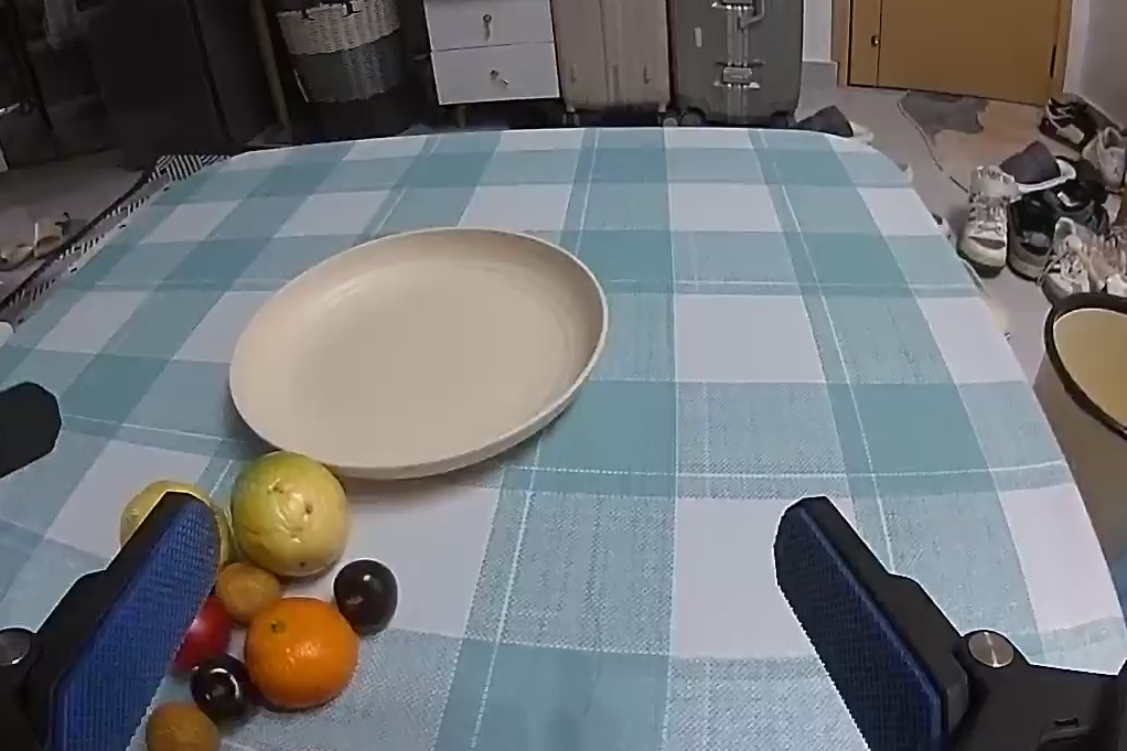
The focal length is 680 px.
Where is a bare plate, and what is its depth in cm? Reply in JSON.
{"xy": [419, 353], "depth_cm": 36.2}
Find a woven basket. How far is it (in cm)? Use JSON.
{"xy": [357, 14], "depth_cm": 195.3}
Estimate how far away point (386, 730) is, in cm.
19.9
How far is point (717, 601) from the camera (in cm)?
22.5
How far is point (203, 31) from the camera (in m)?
2.033
